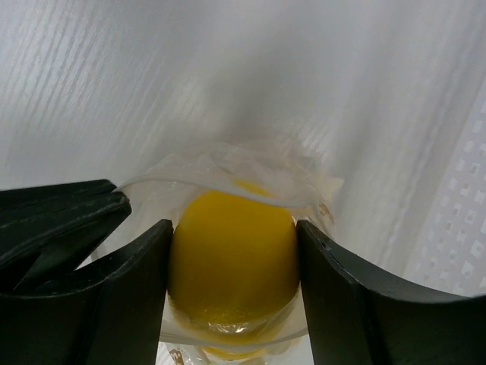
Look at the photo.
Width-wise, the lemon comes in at 5.4 centimeters.
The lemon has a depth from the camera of 11.5 centimeters.
